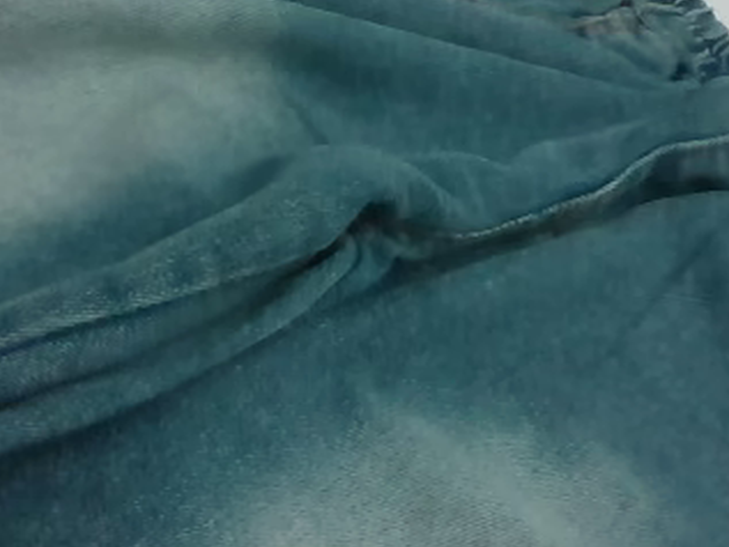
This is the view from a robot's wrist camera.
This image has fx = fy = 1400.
(1) Which is closer to where the photo was taken from, point <28, 440> or point <490, 244>? Format: JSON
Solution: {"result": "point <28, 440>"}
(2) Which is closer to where the photo was taken from, point <228, 350> or point <543, 233>? Format: JSON
Solution: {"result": "point <228, 350>"}
(3) Which is closer to where the photo was taken from, point <500, 343> or point <573, 99>? Format: JSON
Solution: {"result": "point <500, 343>"}
(4) What's the distance to point <320, 348> from the camera position, in mm? Roughly is fine. Format: JSON
Solution: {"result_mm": 336}
(5) Give an estimate of the distance between point <228, 350> and point <543, 233>. Answer in mm. Roughly is fine. Format: JSON
Solution: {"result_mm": 137}
